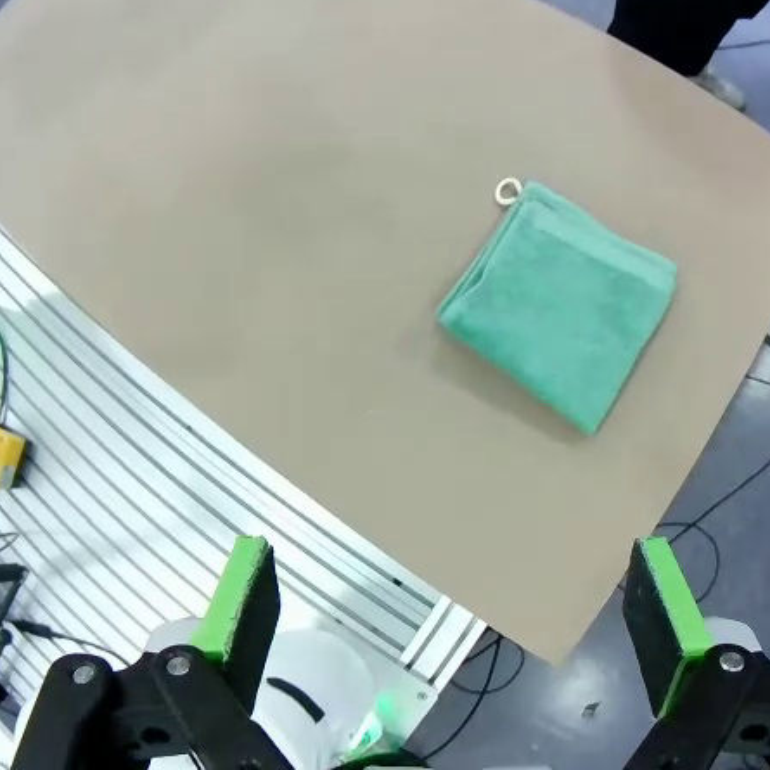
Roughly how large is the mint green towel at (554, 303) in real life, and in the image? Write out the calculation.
Real span ≈ 17.1 cm
Edge pixels: (478, 257), (639, 354)
Apparent span = √((639 − 478)² + (354 − 257)²) = 188 px
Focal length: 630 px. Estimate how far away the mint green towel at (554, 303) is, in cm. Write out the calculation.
Distance = focal length × real span / apparent span = 630 × 17.1 / 188 = 57.3 cm
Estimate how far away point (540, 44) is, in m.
0.644
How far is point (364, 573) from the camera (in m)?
0.665
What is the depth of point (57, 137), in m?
0.640
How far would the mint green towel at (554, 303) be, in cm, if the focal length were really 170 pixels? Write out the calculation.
Distance = focal length × real span / apparent span = 170 × 17.1 / 188 = 15.5 cm
